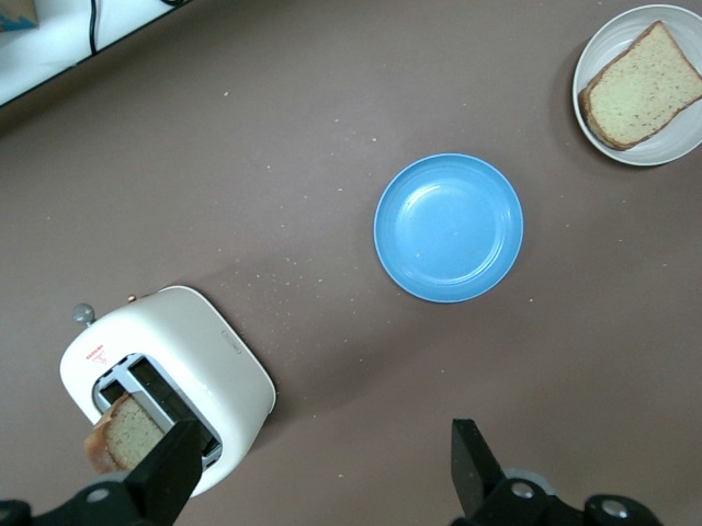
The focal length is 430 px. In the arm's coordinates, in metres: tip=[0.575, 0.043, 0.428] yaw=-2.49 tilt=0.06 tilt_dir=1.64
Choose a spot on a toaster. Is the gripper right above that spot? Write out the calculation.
Toaster: pixel (167, 350)
Spot straight below the gripper: (357, 269)
Offset right in the image ≈ -0.201 m
Offset up in the image ≈ -0.061 m
Image right, in the arm's axes = (cos(yaw), sin(yaw)) = (cos(-2.49), sin(-2.49)) = (-0.795, -0.606)
Image up, in the arm's axes = (-sin(yaw), cos(yaw)) = (0.606, -0.795)
Move = offset right × image right + offset up × image up = -0.201 × (-0.795, -0.606) + (-0.061) × (0.606, -0.795) = (0.123, 0.170) m
New position = tip + move = (0.575, 0.043) + (0.123, 0.170) = (0.698, 0.213) m
Distance to move = √(0.123² + 0.170²) = 0.210 m
Lined up (within 0.02 m)? 0.210 ≥ 0.02, so no
